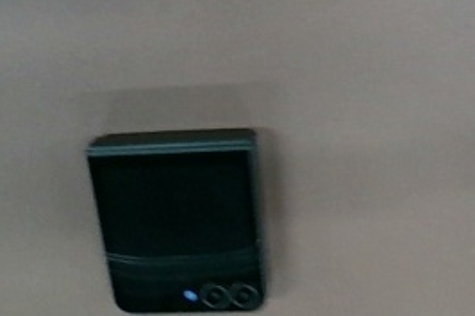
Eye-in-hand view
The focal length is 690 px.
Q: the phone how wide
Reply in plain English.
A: About 0.071 m.
